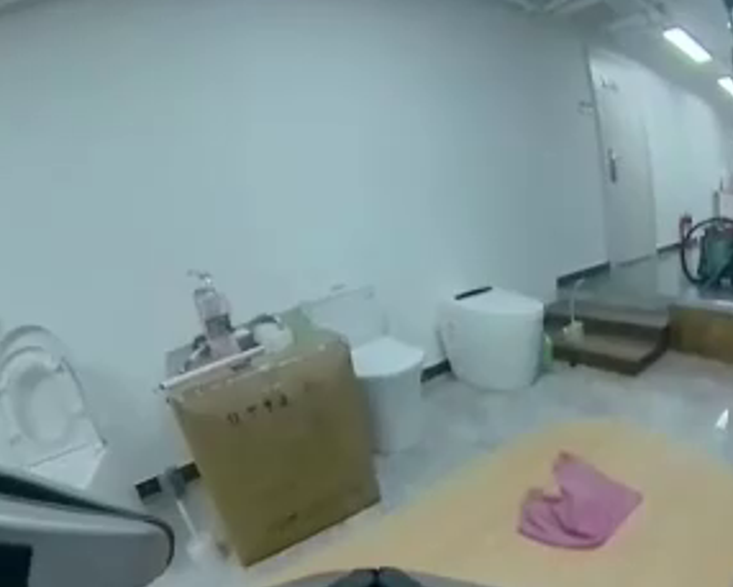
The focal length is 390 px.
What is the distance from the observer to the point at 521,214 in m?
2.667

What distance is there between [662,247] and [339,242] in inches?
155.28

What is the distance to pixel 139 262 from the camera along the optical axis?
1.594 metres

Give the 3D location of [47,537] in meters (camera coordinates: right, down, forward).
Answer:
(-0.104, 0.071, 0.087)

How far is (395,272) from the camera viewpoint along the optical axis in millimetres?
2176

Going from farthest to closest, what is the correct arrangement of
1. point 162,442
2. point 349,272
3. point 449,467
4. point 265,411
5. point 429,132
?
point 429,132, point 349,272, point 162,442, point 449,467, point 265,411

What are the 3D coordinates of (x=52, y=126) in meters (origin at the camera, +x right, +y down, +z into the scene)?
(-1.322, -0.782, 1.412)

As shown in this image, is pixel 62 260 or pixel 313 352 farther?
pixel 62 260

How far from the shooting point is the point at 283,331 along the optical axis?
1327 mm

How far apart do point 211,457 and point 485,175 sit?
228.2cm

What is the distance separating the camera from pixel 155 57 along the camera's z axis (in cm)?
159.2

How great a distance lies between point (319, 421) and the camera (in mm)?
1133

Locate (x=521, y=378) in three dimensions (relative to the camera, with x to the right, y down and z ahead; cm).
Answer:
(83.6, 43.1, 195.2)

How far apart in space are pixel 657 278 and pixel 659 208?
1600mm

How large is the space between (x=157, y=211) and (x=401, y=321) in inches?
53.40

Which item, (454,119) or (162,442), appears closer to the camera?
(162,442)

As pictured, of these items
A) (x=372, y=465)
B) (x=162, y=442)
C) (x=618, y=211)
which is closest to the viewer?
(x=372, y=465)

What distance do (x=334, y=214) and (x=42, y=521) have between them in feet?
6.465

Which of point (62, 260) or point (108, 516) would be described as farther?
point (62, 260)

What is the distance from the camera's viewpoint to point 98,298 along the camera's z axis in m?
1.515

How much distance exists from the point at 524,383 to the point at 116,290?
80.72 inches

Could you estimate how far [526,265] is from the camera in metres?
2.708

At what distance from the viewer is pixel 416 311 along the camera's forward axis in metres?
2.246
